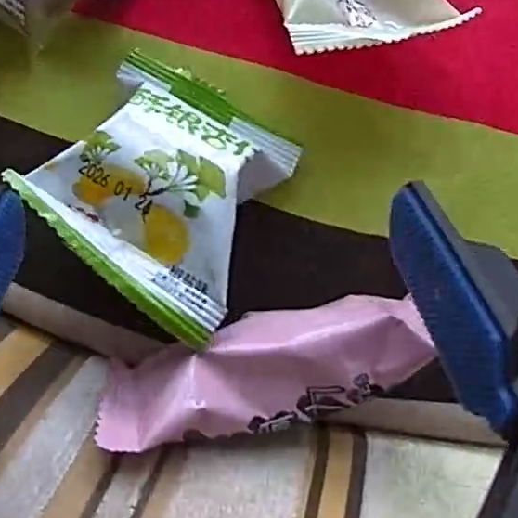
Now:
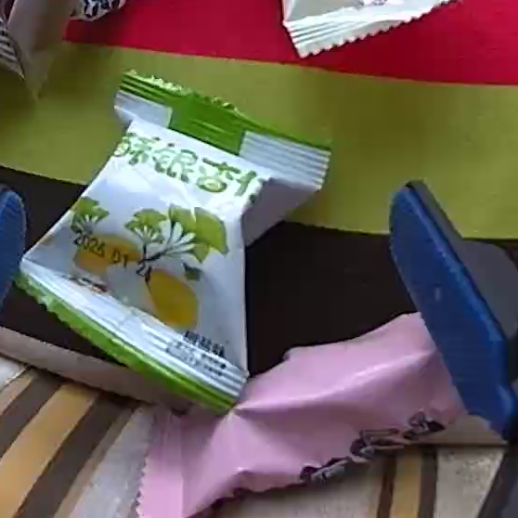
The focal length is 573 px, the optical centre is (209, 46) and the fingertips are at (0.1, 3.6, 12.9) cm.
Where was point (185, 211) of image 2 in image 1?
[191, 157]
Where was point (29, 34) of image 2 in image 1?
out of view
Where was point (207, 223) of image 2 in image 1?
[210, 170]
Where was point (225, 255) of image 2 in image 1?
[222, 199]
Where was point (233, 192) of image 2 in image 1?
[231, 151]
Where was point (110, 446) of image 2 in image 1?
[64, 386]
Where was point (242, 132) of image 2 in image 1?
[230, 116]
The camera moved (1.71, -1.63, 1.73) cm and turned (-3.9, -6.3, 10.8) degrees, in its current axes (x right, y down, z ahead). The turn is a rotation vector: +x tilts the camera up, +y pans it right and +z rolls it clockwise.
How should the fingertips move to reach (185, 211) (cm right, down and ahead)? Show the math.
Same point in image 1: (191, 157)
Lens distortion: small
With the camera's turn undone = (191, 157) rotated by (3.9, 6.3, -10.8) degrees = (271, 113)
Shift in y = 113 - 211 = -98 px
Pixels from centre = 113 - 46 = 67 px
Depth = (focal length * move down - pixels from centre * move ahead) / shift = (573 * (-1.63) - 67 * 1.73) / (-98) = (-933.99 - 115.91) / (-98) = -1049.9 / (-98) = 10.7 cm
Right of the camera = (x - centre x) * depth / focal length = (185 - 209) * 10.7 / 573 = -0.4 cm
Down from the camera = (y - centre y) * depth / focal length = (211 - 46) * 10.7 / 573 = 3.1 cm
From the fingertips = (right, down, depth) - fingertips = (-0.4, 3.1, 10.7) - (0.1, 3.6, 12.9) = (-0.5, -0.5, -2.2) cm
Would the fingertips close on that exact spot? maybe
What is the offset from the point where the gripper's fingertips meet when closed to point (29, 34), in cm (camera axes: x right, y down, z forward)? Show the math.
Same point in image 1: out of view, so can't triangulate
Depth by eye: about 16.2 cm
Right of the camera: about -5.3 cm
Down from the camera: about -0.3 cm
From the fingertips = (right, down, depth) - fingertips = (-5.3, -0.3, 16.2) - (0.1, 3.6, 12.9) = (-5.4, -3.9, 3.3) cm
Would the fingertips close on that exact spot? no
